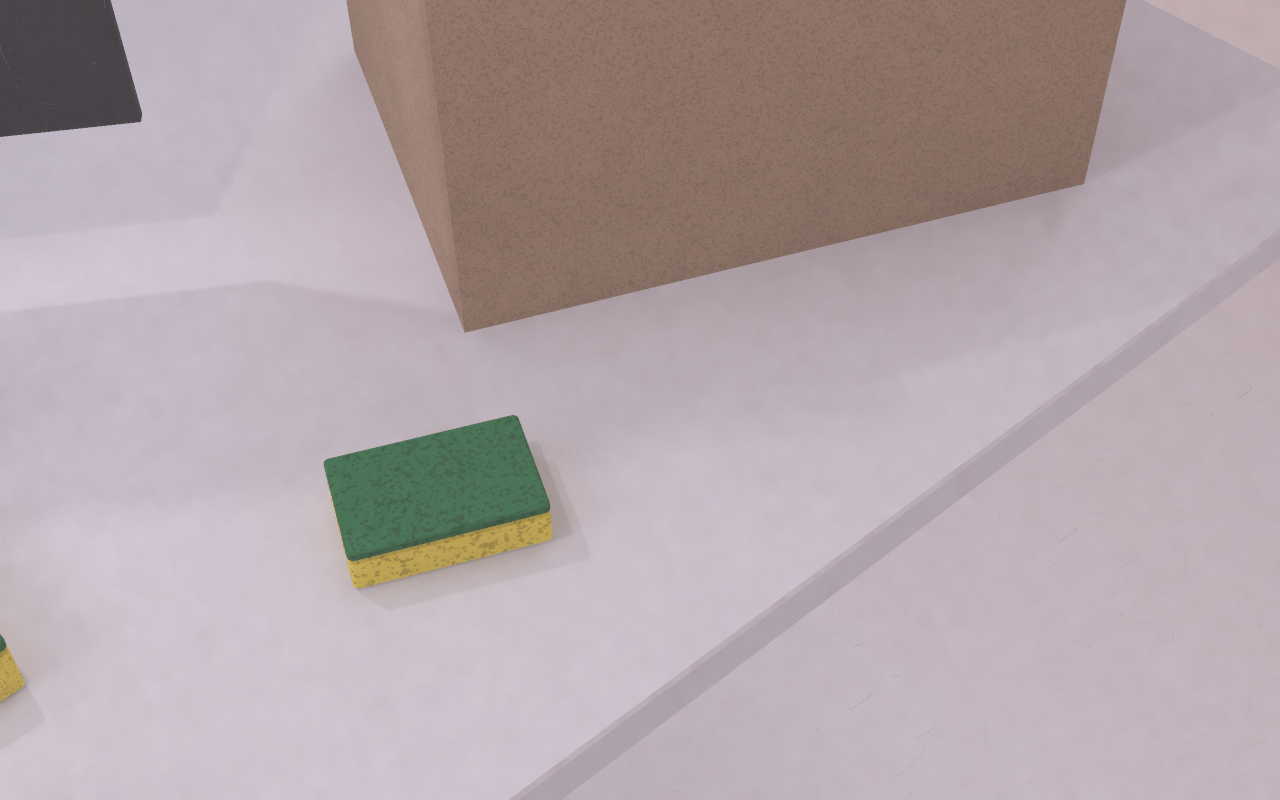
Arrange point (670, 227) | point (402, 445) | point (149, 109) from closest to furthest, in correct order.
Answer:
point (402, 445), point (670, 227), point (149, 109)

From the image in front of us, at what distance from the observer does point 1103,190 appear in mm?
1034

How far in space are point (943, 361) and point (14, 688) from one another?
1.682 ft

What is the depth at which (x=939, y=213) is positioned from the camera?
1.01 meters

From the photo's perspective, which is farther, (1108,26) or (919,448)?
(1108,26)

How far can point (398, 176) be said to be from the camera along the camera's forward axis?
1.05 meters

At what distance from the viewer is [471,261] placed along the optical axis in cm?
91.6

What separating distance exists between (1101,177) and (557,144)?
37.1 centimetres

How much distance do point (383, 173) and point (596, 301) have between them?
18.3 centimetres

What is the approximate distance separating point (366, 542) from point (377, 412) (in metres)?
0.12

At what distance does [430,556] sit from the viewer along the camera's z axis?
2.697ft

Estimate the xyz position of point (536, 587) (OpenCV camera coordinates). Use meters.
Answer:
(-0.051, 0.093, 0.824)

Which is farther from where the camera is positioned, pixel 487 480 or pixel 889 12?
pixel 889 12

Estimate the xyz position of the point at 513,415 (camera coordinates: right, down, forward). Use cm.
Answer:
(-6.6, 0.8, 86.6)

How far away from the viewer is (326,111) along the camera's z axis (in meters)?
1.10

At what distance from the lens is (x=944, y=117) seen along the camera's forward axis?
959mm

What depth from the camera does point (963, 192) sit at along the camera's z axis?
3.306ft

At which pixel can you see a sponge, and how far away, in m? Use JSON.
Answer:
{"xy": [437, 500], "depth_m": 0.826}
